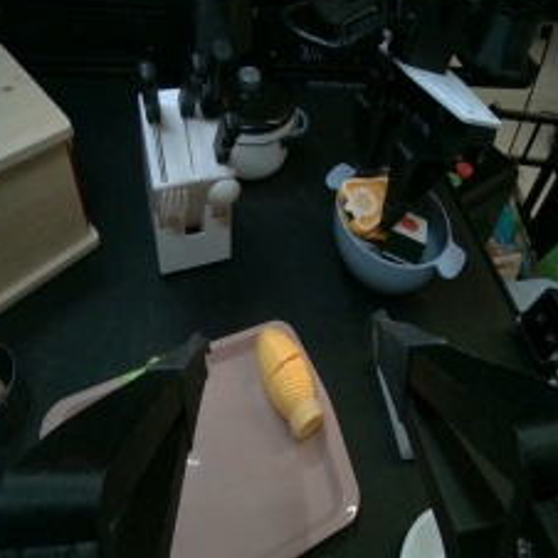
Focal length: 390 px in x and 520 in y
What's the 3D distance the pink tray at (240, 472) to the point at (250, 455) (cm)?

1.4 centimetres

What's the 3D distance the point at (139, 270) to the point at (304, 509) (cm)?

26.2 centimetres

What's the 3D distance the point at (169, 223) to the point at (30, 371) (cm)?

16.5 centimetres

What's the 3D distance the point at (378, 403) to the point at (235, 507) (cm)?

15.3 centimetres

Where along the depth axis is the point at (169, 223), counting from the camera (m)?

0.386 metres

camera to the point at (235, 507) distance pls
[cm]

31.4 centimetres

